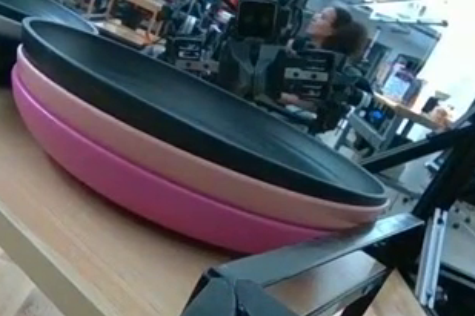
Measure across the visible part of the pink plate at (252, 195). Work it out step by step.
Physical span: about 15.1 cm
Edges: (22, 82), (350, 226)
Span in pixels = sqrt((350 - 22)^2 + (226 - 82)^2) = 358 px
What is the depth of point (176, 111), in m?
0.319
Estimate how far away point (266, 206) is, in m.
0.191
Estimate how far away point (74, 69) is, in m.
0.192
